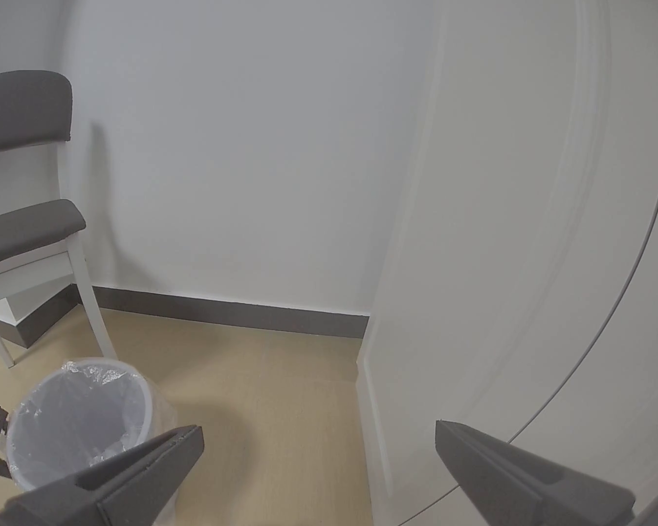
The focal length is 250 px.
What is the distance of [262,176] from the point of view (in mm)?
630

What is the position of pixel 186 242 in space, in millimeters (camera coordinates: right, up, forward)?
(-415, 69, 679)

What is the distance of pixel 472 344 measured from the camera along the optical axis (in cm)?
20.5

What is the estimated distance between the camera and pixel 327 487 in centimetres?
37.1

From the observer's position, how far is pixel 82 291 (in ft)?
1.077

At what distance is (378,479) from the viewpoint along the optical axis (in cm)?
32.5

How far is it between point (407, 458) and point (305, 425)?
313 millimetres

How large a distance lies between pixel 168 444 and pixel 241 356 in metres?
0.678

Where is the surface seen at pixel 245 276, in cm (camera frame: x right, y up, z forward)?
(-24.8, -3.8, 73.3)

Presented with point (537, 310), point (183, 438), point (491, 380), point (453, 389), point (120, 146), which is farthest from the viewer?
point (120, 146)

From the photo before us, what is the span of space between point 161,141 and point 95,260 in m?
0.480

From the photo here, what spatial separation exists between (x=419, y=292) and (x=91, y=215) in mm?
946

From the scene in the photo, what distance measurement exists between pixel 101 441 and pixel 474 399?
56.0 centimetres

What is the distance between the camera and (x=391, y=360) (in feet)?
1.263

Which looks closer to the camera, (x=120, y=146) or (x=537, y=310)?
(x=537, y=310)

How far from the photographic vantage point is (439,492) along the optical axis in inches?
6.93

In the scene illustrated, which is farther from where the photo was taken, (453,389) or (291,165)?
(291,165)

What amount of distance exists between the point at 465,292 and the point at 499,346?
7.1 cm

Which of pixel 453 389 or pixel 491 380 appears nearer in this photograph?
pixel 491 380

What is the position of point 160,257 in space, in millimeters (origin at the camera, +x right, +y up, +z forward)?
(-520, 30, 691)

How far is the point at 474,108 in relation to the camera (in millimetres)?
243

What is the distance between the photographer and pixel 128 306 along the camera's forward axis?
740mm

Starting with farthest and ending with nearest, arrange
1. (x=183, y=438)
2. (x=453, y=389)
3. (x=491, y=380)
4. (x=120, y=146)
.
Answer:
(x=120, y=146) → (x=453, y=389) → (x=491, y=380) → (x=183, y=438)
